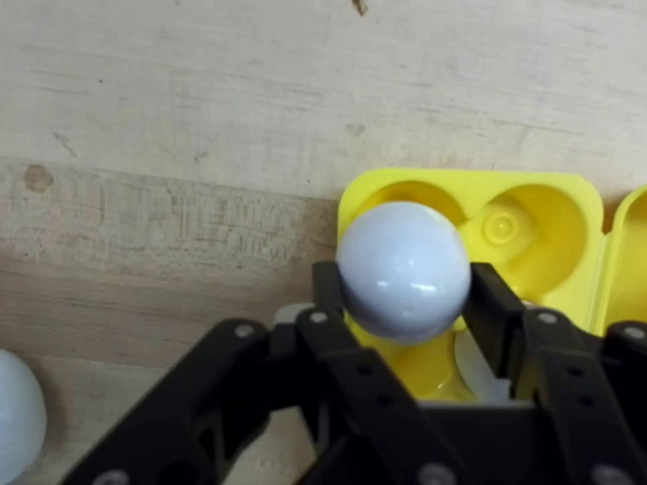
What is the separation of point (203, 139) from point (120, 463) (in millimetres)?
154

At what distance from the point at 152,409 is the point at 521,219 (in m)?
0.18

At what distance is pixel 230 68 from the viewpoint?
20.2 centimetres

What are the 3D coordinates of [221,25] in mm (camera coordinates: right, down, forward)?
(-41, -87, 197)

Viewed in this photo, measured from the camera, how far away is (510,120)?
0.21 m

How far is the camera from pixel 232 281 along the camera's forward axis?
227 millimetres

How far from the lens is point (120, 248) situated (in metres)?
0.22

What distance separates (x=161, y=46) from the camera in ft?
0.65

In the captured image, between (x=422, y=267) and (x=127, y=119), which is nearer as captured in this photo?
(x=422, y=267)

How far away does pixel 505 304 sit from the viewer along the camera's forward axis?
139 mm

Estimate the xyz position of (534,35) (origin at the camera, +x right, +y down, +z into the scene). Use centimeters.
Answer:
(8.5, -8.4, 20.2)

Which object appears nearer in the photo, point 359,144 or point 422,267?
point 422,267

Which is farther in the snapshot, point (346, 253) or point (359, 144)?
point (359, 144)

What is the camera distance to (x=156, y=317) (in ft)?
0.76

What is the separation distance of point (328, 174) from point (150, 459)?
0.502ft

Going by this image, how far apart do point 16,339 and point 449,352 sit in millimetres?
199

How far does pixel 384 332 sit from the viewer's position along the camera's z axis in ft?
0.53

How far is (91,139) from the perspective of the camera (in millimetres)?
208

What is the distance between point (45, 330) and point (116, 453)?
0.18m

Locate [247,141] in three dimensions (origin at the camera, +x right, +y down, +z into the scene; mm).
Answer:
(-33, -43, 210)

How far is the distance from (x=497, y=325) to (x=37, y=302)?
0.20 m
